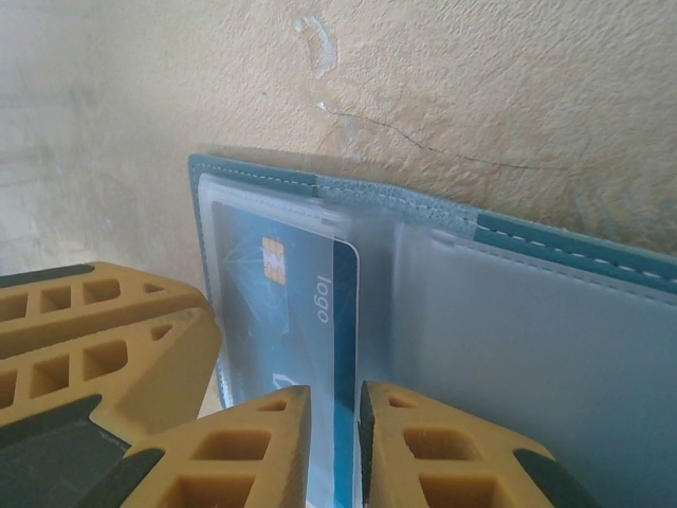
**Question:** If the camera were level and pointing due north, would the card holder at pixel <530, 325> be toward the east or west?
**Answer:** east

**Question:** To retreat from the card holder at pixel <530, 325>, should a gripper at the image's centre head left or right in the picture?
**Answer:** left

